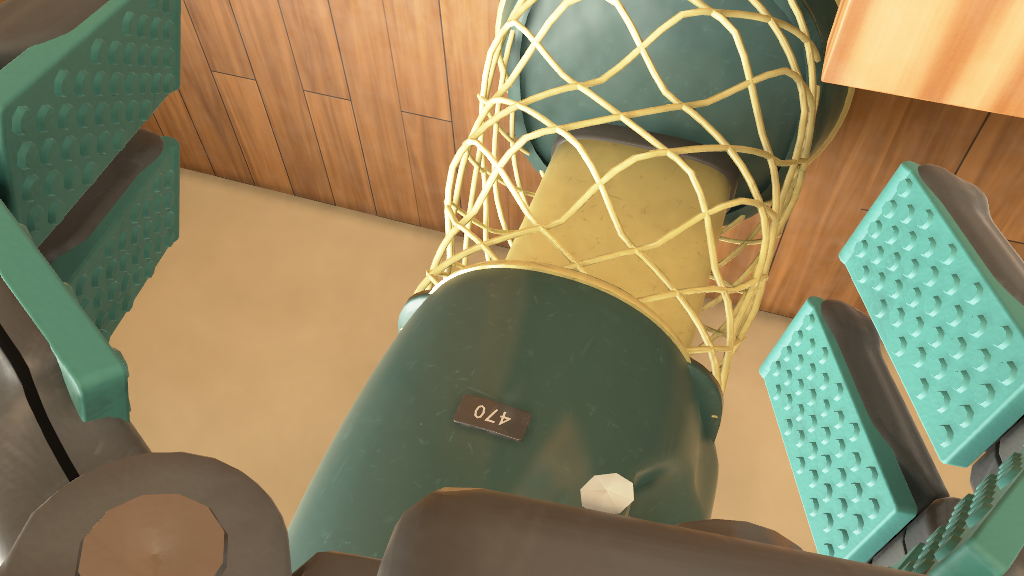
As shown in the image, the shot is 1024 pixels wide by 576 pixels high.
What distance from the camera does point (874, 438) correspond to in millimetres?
122

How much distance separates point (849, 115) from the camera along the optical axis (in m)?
1.380

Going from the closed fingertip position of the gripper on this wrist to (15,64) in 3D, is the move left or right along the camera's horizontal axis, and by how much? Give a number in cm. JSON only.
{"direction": "left", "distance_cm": 5.3}

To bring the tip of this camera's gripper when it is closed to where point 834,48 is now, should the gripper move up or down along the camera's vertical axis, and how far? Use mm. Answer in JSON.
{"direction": "up", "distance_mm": 142}

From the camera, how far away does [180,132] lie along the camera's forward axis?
2062mm

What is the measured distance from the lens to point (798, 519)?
5.018 ft

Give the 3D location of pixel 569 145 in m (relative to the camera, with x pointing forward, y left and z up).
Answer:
(1.283, -0.092, 0.229)

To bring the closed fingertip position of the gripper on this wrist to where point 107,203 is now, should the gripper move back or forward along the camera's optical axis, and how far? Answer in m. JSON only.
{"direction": "back", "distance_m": 0.022}

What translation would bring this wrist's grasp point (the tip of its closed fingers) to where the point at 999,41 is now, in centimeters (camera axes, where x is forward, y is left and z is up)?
(35.2, -29.6, 13.5)

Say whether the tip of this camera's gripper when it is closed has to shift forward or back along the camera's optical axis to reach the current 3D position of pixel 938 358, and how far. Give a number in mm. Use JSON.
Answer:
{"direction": "back", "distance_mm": 25}

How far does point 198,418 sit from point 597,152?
40.86 inches

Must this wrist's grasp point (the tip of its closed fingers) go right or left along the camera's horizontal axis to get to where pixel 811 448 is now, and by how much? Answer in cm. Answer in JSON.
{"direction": "right", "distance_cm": 4.9}

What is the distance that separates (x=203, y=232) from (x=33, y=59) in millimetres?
2085

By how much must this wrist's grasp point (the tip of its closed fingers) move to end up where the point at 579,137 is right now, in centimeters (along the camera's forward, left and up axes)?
(114.9, -10.7, 22.7)

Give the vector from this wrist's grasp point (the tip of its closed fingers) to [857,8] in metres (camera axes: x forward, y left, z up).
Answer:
(0.366, -0.215, 0.160)

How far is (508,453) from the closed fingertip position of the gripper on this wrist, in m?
0.531

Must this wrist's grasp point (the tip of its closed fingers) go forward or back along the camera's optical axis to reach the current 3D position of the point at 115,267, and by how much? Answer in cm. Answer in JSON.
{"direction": "back", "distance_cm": 2.1}

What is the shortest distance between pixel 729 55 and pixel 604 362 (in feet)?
1.981

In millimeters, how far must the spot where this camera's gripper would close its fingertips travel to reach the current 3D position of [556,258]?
989

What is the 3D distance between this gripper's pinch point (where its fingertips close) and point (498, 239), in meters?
0.792
